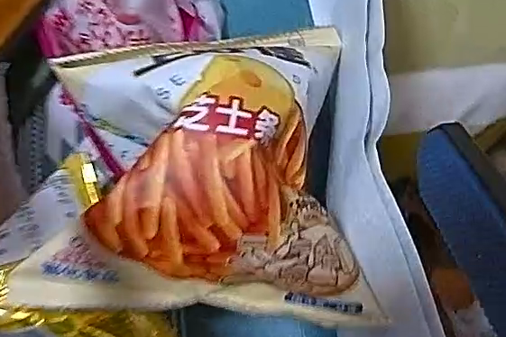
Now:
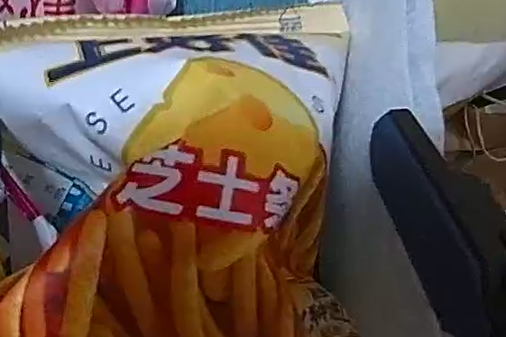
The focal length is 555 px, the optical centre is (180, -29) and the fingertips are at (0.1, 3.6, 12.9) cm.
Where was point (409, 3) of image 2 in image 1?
[369, 17]
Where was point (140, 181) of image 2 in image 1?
[186, 114]
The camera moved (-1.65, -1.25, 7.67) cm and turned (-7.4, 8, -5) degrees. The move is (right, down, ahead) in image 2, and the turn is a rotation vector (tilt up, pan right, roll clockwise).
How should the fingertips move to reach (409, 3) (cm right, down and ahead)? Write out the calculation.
Same point in image 1: (369, 17)
Lens distortion: large, but it mostly cancels out here
Corrected for the turn = (369, 17) rotated by (7.4, -8, 5) degrees = (284, -43)
Disparity in x = 284 − 409 = -125 px
Pixels from centre = 284 − 180 = 104 px
Depth = (focal length × move right − pixels from centre × move ahead) / disparity = (555 × (-1.65) − 104 × 7.67) / (-125) = (-915.75 − 797.68) / (-125) = -1713.43 / (-125) = 13.7 cm
Right of the camera ≈ 6.0 cm
Down from the camera ≈ 0.8 cm
From the fingertips = (right, down, depth) − fingertips = (6.0, 0.8, 13.7) − (0.1, 3.6, 12.9) = (5.9, -2.8, 0.8) cm
If I closed now, would that point be between the fingertips? no
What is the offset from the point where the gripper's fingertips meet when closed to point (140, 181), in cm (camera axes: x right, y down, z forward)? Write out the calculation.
Same point in image 1: (186, 114)
Lens distortion: large, but it mostly cancels out here
Corrected for the turn = (186, 114) rotated by (7.4, -8, 5) degrees = (100, 37)
Disparity in y = 37 − 181 = -144 px
Pixels from centre = 37 − (-29) = 66 px
Depth = (focal length × move down − pixels from centre × move ahead) / disparity = (555 × (-1.25) − 66 × 7.67) / (-144) = (-693.75 − 506.22) / (-144) = -1199.97 / (-144) = 8.3 cm
Right of the camera = (x − centre x) × depth / focal length = (140 − 180) × 8.3 / 555 = -0.6 cm
Down from the camera = (y − centre y) × depth / focal length = (181 − (-29)) × 8.3 / 555 = 3.1 cm
From the fingertips = (right, down, depth) − fingertips = (-0.6, 3.1, 8.3) − (0.1, 3.6, 12.9) = (-0.7, -0.5, -4.6) cm
If I closed now, would that point be between the fingertips? maybe
